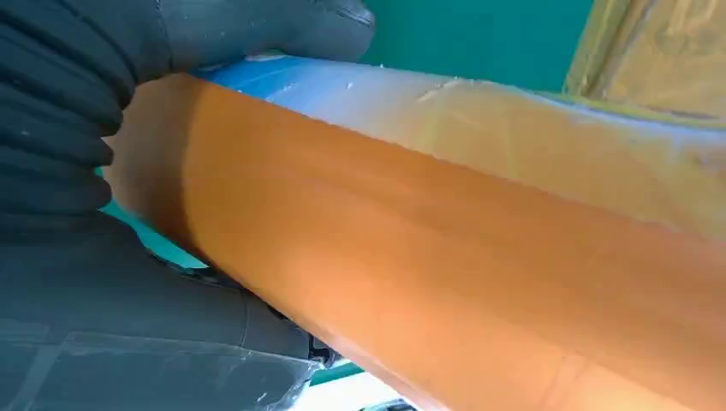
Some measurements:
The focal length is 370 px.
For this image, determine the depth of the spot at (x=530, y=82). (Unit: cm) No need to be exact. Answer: Looks like 29 centimeters.
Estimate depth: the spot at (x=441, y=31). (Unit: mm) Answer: About 241 millimeters from the camera.
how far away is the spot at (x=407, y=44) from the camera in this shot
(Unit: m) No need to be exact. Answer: Around 0.24 meters.
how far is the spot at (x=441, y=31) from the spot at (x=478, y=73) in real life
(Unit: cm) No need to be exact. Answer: Around 5 centimeters.
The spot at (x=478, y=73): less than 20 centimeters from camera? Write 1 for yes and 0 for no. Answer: 0
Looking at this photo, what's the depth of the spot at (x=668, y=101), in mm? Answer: Its depth is about 330 millimeters.
